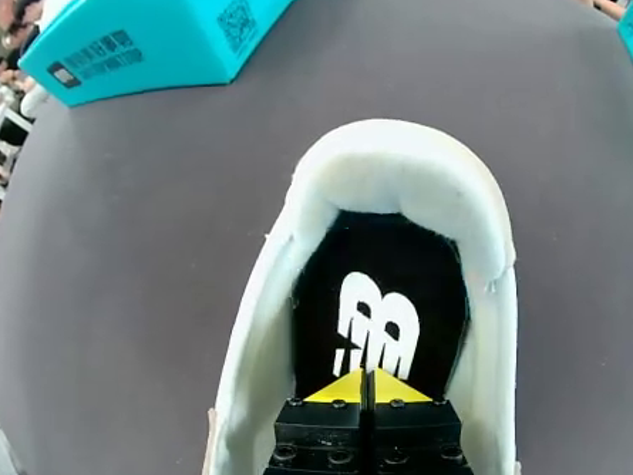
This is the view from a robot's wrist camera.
So how far away from us is point x=420, y=10 in this picture?
21.5 cm
So how far away from us is point x=184, y=401 in this picture?
16.7 cm
So how far away from us is point x=243, y=343 in this picture?
7.9 cm
So how far away from us is point x=172, y=427 in this picture?
16.4 cm
